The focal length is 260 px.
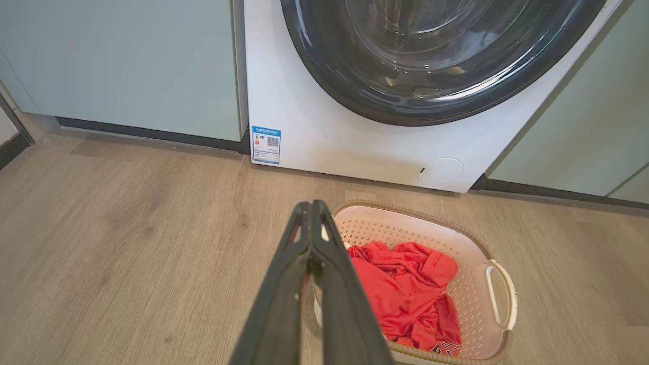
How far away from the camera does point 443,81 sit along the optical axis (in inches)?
18.78

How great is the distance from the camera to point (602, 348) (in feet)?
1.73

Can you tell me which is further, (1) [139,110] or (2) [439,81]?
(1) [139,110]

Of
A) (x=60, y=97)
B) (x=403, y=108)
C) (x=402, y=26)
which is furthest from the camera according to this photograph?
(x=60, y=97)

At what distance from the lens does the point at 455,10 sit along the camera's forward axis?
429 mm

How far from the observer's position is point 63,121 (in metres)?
0.67

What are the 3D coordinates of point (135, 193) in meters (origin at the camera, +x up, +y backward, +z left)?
(-0.026, -0.604, 0.450)

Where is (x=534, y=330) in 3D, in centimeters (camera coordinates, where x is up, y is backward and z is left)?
(-31.0, -53.8, -43.9)

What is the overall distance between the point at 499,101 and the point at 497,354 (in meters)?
0.41

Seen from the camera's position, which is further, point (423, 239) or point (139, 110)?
point (139, 110)

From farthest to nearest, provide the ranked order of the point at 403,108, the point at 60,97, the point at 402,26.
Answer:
1. the point at 60,97
2. the point at 403,108
3. the point at 402,26

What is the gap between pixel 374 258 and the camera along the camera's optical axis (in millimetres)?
508

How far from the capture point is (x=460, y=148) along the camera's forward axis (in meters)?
0.62

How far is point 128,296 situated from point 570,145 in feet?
3.32

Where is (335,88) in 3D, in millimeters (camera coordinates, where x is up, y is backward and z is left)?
(176, -483, -20)

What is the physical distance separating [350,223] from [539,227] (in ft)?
2.03

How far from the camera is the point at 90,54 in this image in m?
0.48

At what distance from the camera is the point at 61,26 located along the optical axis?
17.46 inches

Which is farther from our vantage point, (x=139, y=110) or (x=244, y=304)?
(x=139, y=110)

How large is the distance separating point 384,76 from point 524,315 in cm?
58.3

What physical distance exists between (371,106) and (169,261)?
50.3 cm

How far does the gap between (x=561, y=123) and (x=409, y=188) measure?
1.223 ft

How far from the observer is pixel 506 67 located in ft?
1.46
